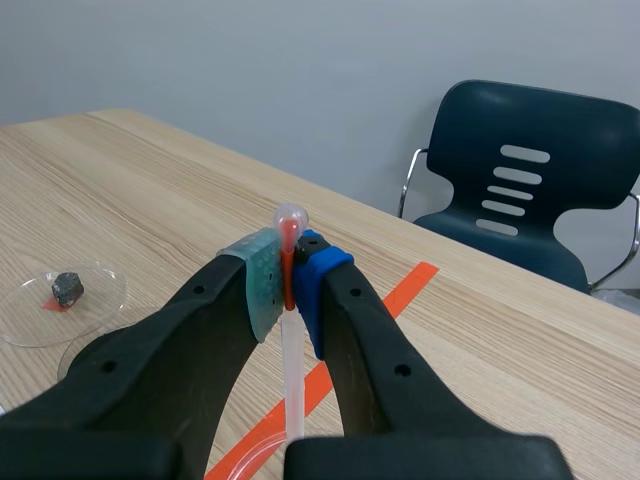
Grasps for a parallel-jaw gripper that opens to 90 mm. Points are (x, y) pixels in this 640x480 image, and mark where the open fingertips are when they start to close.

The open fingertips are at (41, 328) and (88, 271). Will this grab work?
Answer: Yes

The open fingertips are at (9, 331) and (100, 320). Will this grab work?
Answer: No

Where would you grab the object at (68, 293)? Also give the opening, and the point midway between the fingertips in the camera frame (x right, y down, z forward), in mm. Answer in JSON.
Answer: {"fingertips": [[43, 295], [93, 299]], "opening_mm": 40, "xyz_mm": [-206, 48, 309]}

